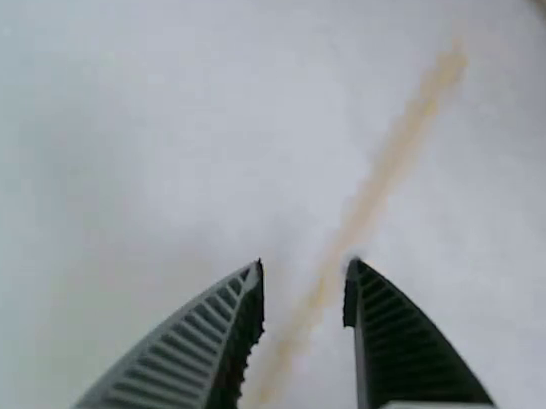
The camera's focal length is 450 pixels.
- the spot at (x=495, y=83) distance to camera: 135 mm
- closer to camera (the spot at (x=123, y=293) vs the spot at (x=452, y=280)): The spot at (x=452, y=280)
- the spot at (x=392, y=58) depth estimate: 142 mm
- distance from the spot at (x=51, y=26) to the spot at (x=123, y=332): 128 mm
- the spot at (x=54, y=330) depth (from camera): 216 mm
